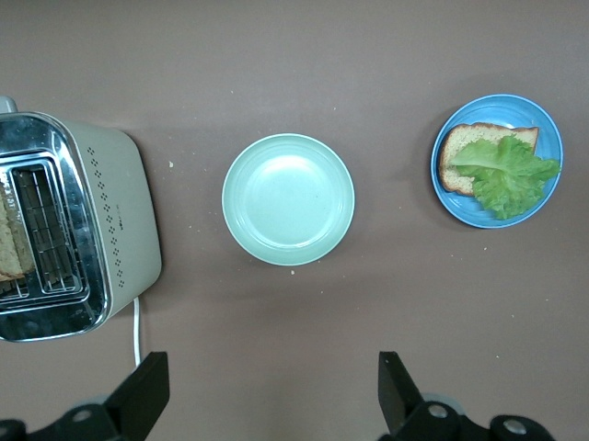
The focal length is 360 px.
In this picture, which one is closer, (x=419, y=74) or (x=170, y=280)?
(x=419, y=74)

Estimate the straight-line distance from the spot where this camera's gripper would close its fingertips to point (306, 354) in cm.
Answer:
46.2

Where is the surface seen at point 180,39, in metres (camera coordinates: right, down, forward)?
(-0.171, -0.273, 0.520)

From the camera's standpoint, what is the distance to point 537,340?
0.599 meters

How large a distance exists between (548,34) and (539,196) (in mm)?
241

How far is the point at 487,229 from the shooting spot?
1.867 feet

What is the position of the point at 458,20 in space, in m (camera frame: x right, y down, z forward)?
(0.238, -0.301, 0.521)

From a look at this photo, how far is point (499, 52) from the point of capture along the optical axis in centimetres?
52.8

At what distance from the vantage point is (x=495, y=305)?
0.589m

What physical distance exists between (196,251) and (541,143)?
0.558m

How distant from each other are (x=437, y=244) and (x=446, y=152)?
0.147 metres

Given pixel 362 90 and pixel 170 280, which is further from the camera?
pixel 170 280

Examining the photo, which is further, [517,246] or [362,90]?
[517,246]

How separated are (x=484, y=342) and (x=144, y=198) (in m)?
0.596

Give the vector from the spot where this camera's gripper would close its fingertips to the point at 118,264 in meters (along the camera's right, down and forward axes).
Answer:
(-0.202, -0.015, 0.256)

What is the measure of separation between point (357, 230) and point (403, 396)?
45.9 cm

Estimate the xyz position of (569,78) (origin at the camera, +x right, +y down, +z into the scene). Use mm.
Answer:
(411, -221, 535)

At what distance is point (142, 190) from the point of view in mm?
516

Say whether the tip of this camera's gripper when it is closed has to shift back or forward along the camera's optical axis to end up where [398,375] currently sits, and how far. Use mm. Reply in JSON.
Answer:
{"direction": "back", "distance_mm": 38}

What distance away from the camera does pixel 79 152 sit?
1.242ft

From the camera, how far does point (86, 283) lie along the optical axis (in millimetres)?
390

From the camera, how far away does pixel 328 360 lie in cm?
60.1

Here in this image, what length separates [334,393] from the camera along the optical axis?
611 mm

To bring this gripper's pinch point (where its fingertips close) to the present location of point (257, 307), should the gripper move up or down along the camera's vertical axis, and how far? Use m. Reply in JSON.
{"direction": "down", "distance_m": 0.074}

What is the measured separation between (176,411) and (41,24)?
64.4 cm
